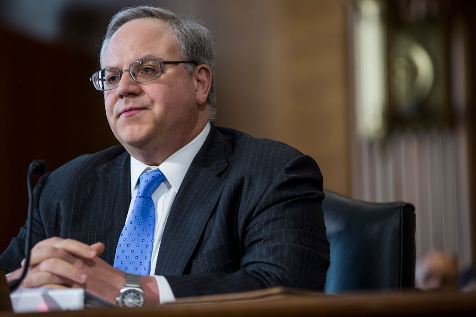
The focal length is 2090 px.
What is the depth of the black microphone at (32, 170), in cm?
317.5
